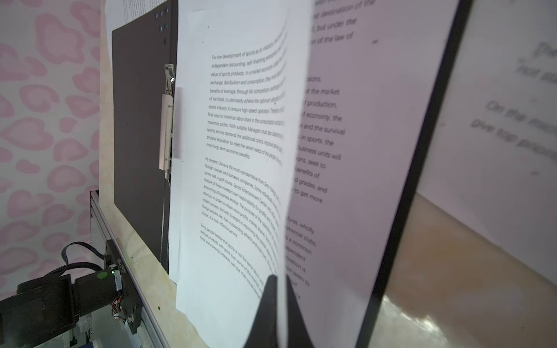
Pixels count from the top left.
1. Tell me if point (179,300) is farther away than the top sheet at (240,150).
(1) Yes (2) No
1
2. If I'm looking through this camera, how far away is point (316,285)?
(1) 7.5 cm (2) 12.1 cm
2
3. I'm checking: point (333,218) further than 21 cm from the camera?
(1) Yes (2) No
2
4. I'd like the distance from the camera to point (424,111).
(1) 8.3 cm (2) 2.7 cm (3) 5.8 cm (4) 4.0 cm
1
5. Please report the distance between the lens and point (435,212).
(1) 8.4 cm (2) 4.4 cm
1
